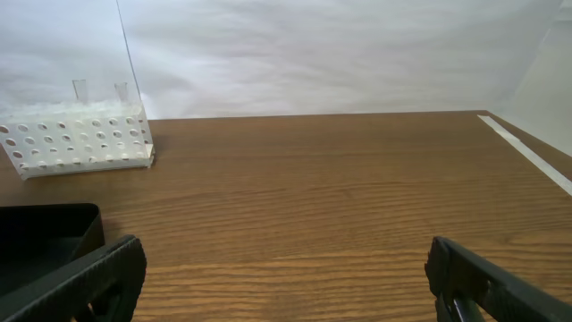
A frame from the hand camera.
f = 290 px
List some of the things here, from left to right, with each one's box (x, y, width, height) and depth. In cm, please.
- white perforated basket: [0, 99, 154, 81]; 40.5 cm
- black plastic bin: [0, 203, 105, 94]; 31.8 cm

